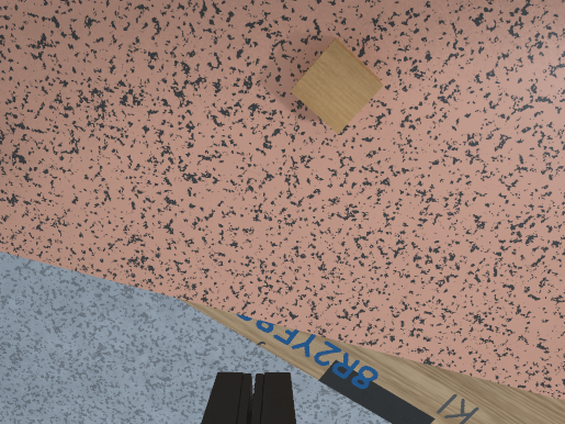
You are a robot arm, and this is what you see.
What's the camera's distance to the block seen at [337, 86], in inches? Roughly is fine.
I'd estimate 12 inches.
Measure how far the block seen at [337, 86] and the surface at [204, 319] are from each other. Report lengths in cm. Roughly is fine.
That's roughly 111 centimeters.
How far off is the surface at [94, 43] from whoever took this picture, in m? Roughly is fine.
0.34 meters, roughly.
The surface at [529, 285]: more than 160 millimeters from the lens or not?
Yes.
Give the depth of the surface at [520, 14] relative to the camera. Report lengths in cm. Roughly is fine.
I'd estimate 30 centimeters.
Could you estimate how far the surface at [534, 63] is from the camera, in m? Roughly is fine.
It's 0.31 meters away.
